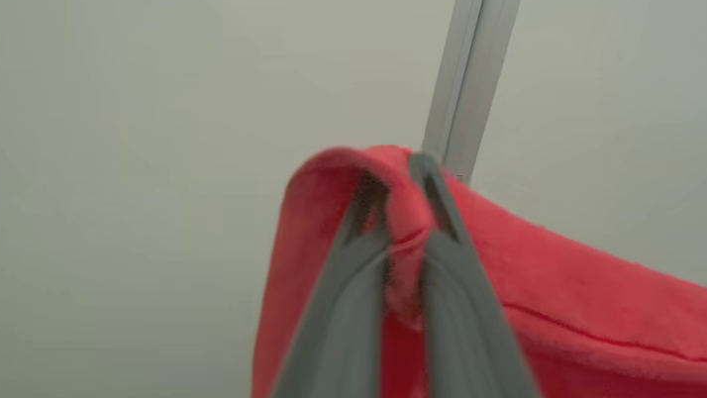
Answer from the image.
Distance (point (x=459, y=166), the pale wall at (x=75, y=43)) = 35.7 cm
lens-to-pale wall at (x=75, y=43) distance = 38.4 cm
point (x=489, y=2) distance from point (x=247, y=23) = 22.3 cm
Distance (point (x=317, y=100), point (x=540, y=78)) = 23.1 cm
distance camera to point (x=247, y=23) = 39.9 cm
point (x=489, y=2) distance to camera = 43.0 cm
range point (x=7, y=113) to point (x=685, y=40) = 65.6 cm
